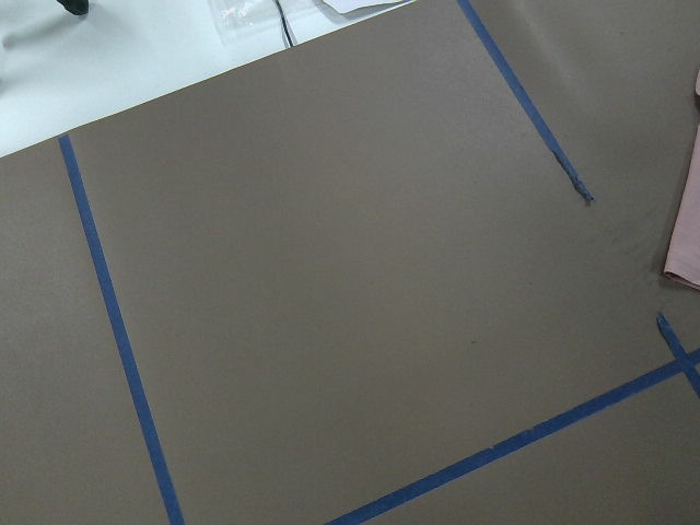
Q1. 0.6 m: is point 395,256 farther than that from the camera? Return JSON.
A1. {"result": false}

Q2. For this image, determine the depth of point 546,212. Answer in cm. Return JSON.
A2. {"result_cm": 43.5}

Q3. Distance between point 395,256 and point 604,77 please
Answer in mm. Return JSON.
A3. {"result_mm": 263}

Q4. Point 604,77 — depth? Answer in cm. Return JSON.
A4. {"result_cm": 47.2}

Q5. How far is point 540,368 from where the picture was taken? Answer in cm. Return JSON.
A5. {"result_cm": 39.9}

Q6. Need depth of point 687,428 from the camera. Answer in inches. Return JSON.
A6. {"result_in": 15.1}

